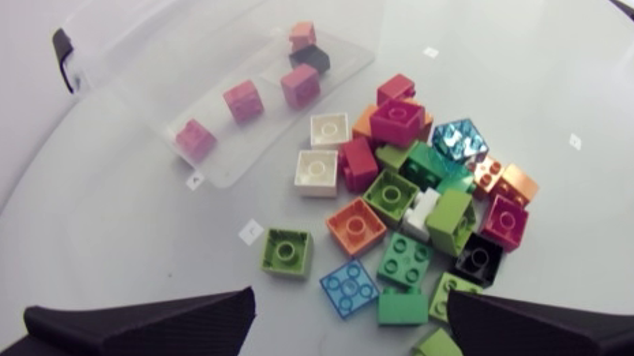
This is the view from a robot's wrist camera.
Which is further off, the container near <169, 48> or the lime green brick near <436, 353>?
The lime green brick
